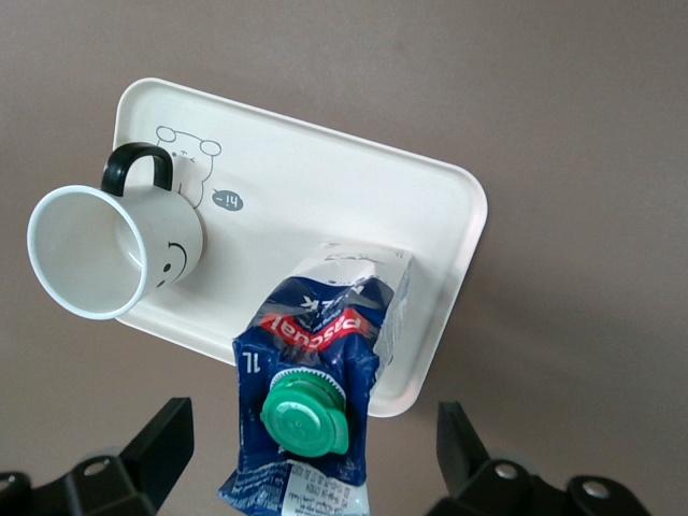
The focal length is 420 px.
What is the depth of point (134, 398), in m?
0.420
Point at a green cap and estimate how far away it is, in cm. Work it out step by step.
Position in the image: (302, 414)
Opposite edges: (298, 369), (308, 455)
Span in pixels = √((308 - 298)² + (455 - 369)²) = 87 px
True span ≈ 3.3 cm
Distance from the camera = focal length · true span / span in pixels = 420 · 3.3 / 87 = 15.9 cm
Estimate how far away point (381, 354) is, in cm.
20.3
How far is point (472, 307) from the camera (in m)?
0.333
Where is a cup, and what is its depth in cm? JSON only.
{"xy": [109, 246], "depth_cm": 35.7}
